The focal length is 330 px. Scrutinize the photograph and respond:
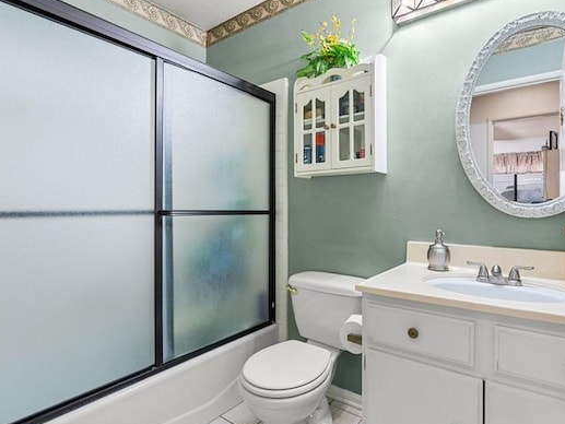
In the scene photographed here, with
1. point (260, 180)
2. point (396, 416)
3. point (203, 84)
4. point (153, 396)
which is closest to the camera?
point (396, 416)

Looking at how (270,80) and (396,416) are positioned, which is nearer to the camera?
(396,416)

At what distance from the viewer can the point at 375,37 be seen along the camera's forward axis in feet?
5.74

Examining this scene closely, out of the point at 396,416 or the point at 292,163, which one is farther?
the point at 292,163

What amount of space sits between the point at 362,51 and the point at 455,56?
1.66 ft

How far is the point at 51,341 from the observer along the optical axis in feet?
4.15

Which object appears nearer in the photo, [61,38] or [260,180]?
[61,38]

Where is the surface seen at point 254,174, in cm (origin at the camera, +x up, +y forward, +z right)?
(23, 208, -17)

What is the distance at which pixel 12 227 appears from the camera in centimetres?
119

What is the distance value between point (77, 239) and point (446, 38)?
5.89ft

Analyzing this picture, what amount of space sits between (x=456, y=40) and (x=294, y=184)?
113 centimetres

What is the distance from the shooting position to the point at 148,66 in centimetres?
155

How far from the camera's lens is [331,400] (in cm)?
188

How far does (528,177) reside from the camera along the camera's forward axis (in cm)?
127

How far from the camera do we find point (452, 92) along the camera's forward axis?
147 centimetres

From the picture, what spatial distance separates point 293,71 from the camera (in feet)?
6.96

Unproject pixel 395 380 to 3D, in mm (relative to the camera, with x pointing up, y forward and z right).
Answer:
(-601, 1139, 402)

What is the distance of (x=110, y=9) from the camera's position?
6.87 ft

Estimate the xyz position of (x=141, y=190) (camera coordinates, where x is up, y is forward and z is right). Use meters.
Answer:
(0.09, 1.53, -0.62)

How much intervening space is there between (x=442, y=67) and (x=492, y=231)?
2.58 feet

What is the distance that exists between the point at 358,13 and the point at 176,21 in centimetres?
133

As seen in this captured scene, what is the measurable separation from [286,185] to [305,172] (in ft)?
1.08

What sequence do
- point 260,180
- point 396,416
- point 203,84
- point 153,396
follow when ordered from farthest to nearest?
point 260,180
point 203,84
point 153,396
point 396,416
